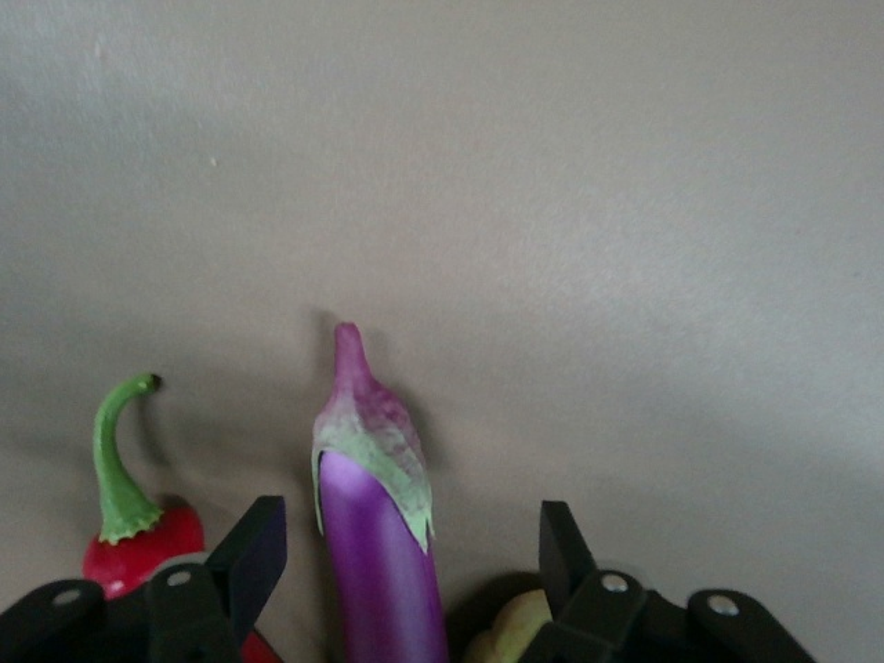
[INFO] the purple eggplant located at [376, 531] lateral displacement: left by 1 cm
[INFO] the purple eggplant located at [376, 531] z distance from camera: 16 cm
